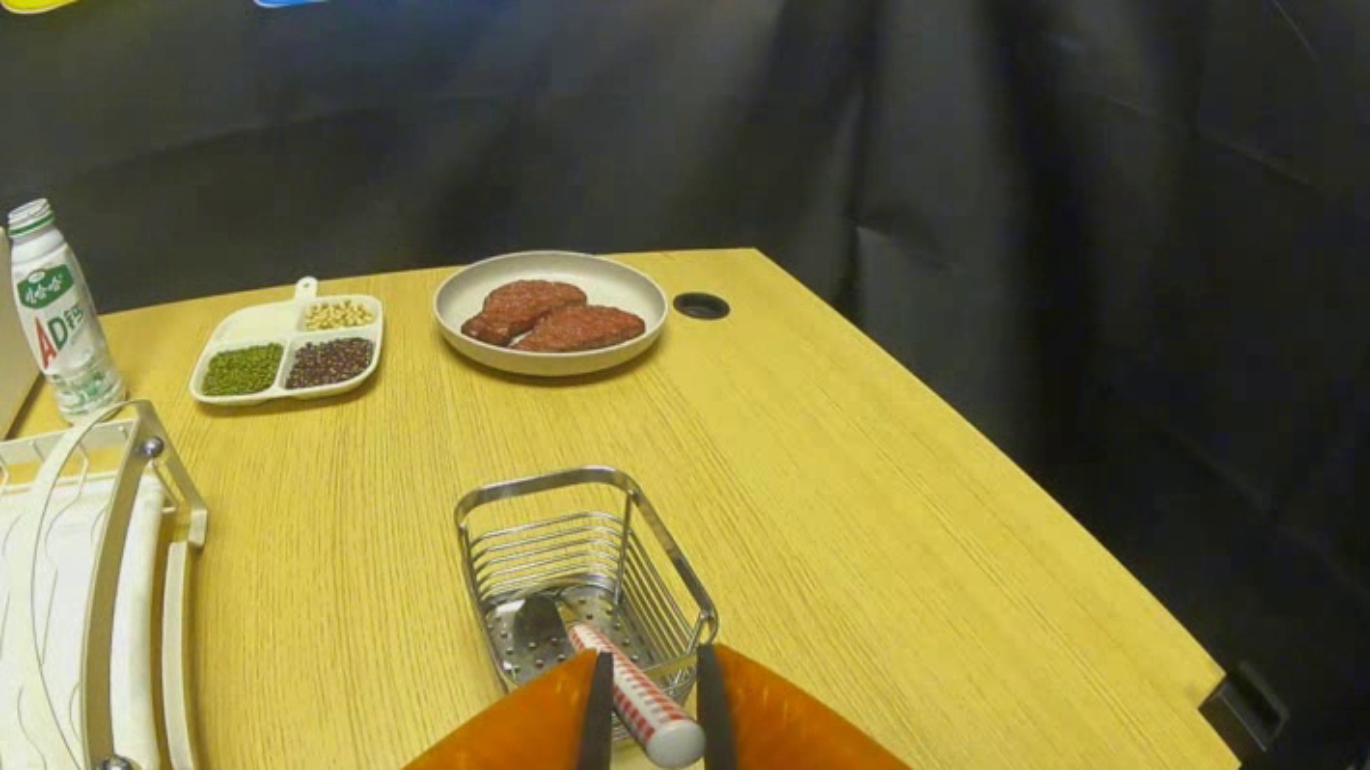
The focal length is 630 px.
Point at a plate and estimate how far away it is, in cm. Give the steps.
Location: (614, 286)
Endpoints: (435, 313), (666, 313)
Size in the image = 666 - 435 = 231 px
Real size ≈ 20.3 cm
Distance = focal length × real size / size in the image = 630 × 20.3 / 231 = 55.4 cm
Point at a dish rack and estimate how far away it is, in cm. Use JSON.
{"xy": [562, 572], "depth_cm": 28.0}
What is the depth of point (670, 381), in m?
0.490
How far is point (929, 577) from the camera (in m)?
0.330
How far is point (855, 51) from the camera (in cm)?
81.7
